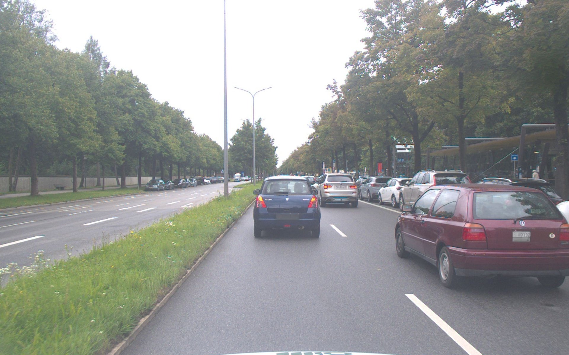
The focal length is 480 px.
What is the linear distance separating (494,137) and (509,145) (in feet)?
6.96

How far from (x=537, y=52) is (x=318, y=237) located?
825cm

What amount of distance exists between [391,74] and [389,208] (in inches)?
470

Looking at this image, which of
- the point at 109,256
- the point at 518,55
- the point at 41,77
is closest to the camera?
the point at 109,256

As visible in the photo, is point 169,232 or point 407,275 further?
point 169,232

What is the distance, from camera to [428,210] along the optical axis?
8011mm

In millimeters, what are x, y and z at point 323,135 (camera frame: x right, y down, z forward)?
(4359, -4802, 61037)

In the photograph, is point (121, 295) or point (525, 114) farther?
point (525, 114)

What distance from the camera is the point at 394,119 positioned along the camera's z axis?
32662 millimetres

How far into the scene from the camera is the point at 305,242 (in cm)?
1112

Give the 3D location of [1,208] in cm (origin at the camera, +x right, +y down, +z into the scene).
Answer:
(-1627, 183, 2702)

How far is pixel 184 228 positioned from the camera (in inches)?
406

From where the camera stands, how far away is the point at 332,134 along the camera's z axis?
53565mm

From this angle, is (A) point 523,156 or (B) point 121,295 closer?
(B) point 121,295

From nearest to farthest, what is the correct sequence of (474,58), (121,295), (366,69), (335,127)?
(121,295) < (474,58) < (366,69) < (335,127)

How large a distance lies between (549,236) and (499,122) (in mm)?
42845

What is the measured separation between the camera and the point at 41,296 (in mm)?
4437

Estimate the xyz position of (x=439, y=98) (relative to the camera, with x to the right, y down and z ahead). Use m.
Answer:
(7.10, -3.45, 22.66)

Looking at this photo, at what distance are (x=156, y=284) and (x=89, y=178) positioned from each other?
7816cm

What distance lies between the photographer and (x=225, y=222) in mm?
12990

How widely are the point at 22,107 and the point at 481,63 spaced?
79.6 feet

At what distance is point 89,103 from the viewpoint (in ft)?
131

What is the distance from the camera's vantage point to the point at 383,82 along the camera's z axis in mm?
26695
